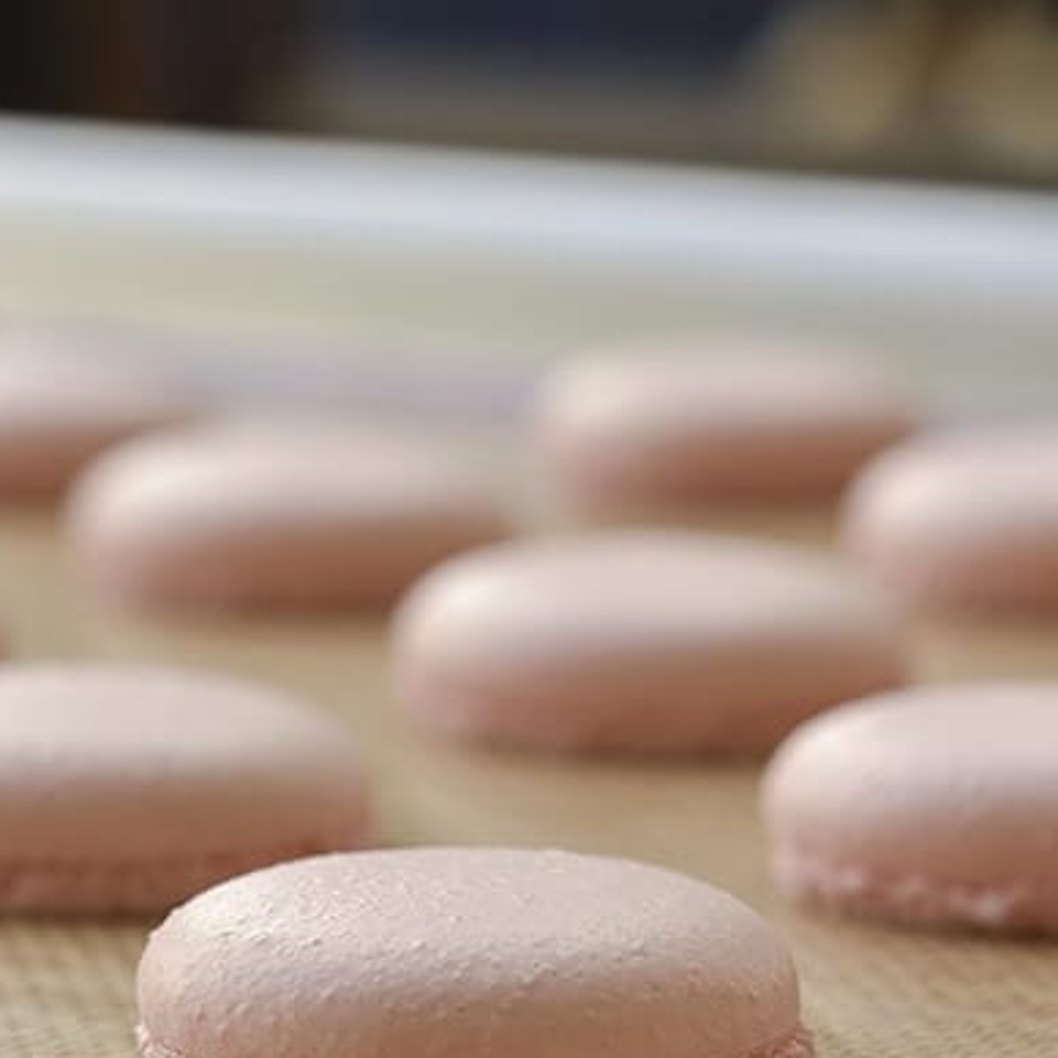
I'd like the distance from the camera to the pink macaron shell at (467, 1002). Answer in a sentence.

As far as I can tell, the pink macaron shell at (467, 1002) is 35.0 centimetres from the camera.

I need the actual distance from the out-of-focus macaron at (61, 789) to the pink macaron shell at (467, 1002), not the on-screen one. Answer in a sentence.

The out-of-focus macaron at (61, 789) and the pink macaron shell at (467, 1002) sit about 6.0 centimetres from each other.

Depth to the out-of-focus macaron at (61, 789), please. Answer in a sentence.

The depth at the out-of-focus macaron at (61, 789) is 40.2 centimetres.

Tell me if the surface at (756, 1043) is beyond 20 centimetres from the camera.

yes

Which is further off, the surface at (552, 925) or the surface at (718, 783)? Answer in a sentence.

Depth comparison of the surface at (552, 925) and the surface at (718, 783): the farther is the surface at (718, 783).

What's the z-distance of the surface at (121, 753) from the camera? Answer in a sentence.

Along the camera's viewing axis, the surface at (121, 753) is 40.4 centimetres out.

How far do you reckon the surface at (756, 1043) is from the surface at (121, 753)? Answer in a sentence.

In the real scene, the surface at (756, 1043) and the surface at (121, 753) are separated by 6.4 centimetres, point to point.

